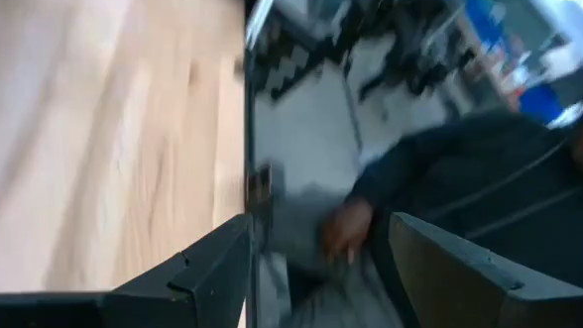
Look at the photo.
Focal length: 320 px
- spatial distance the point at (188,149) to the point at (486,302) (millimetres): 402
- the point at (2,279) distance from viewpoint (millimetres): 239
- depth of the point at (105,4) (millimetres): 440
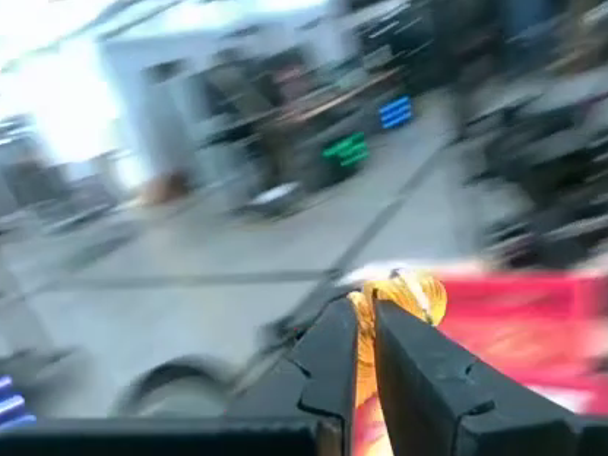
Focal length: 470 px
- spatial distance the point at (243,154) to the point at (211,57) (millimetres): 1056
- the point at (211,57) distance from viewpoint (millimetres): 5049
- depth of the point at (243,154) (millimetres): 5242
